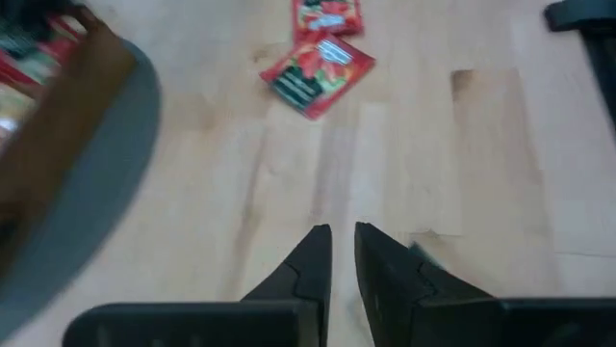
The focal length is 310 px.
Can you tell how far point (x=409, y=235) is from the camera?
(A) 0.402 m
(B) 0.090 m
(C) 0.190 m

C

depth check: point (x=393, y=50) beyond point (x=490, y=121)?
(A) No
(B) Yes

B

What depth does the camera see point (x=278, y=232) at?
(A) 0.049 m
(B) 0.101 m
(C) 0.207 m
(D) 0.024 m

C

